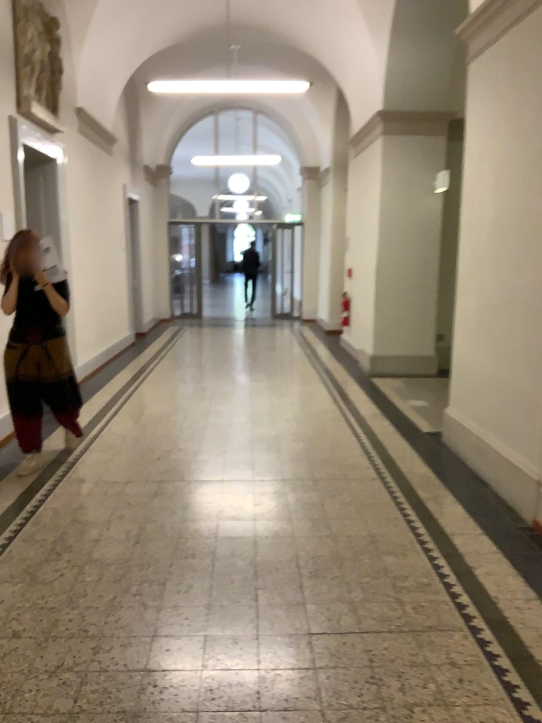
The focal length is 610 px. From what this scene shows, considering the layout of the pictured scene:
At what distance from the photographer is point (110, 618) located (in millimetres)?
2412

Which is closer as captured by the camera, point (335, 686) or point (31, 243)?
point (335, 686)

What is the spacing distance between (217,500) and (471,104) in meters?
3.12

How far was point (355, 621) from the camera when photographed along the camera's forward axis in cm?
241

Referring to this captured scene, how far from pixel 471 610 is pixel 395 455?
6.12 ft

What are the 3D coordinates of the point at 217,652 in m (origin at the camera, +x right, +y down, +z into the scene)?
(-0.20, 1.06, 2.21)

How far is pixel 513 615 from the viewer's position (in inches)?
96.7

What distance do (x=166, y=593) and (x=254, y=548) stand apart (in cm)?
55

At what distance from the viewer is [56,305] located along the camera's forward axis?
162 inches

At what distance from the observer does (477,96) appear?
4090 mm

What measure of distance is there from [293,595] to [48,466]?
7.21 ft

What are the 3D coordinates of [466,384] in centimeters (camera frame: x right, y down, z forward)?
(139, 18, 437)

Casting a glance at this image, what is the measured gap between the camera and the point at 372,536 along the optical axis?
3.12 m

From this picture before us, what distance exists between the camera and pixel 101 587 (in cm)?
263

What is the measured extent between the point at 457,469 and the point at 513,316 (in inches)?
44.7

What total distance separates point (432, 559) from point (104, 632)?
1519 millimetres

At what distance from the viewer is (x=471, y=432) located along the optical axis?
4191 millimetres

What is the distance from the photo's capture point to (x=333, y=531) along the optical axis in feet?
10.5

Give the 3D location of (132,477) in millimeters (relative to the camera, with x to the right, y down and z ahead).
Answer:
(-899, 760, 3924)
